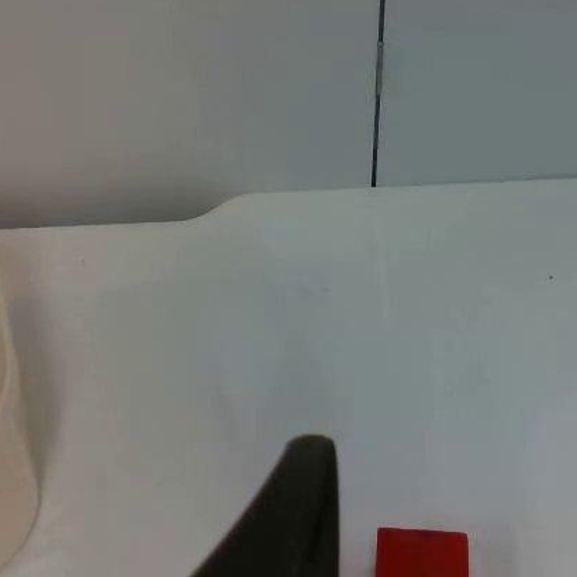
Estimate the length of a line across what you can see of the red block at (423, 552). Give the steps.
True size: about 4.9 cm
Opposite edges: (376, 552), (469, 552)
Apparent size = 469 - 376 = 93 px
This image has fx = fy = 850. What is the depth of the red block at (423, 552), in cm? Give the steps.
Distance = focal length * true size / apparent size = 850 * 4.9 / 93 = 44.8 cm
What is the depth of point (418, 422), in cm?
56.3
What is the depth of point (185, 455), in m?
0.54
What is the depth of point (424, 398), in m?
0.58
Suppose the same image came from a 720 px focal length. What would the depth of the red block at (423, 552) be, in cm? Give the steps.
Distance = focal length * true size / apparent size = 720 * 4.9 / 93 = 37.9 cm
